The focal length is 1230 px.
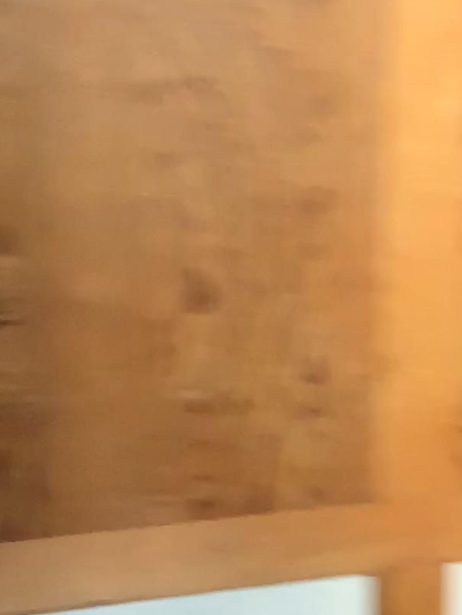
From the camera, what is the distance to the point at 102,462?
1.62m

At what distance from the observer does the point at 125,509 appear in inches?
64.5

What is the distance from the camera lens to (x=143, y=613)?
169cm

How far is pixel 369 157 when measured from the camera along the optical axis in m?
1.65

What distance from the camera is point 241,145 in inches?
62.7

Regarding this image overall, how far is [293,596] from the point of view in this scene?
1.76 metres

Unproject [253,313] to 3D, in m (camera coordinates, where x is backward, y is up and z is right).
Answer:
(-1.64, -0.01, 0.03)

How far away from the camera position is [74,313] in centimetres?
157

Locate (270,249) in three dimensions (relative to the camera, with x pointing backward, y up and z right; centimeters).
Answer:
(-163, 8, 5)

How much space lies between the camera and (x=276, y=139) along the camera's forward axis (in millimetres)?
1607

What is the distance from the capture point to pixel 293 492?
1.71 m
